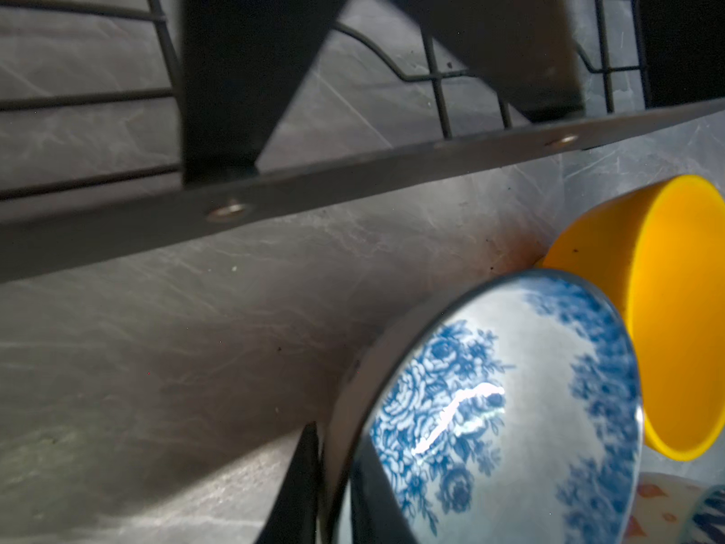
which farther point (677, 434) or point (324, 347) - Point (677, 434)
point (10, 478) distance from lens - 0.077 metres
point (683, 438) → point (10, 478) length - 0.249 metres
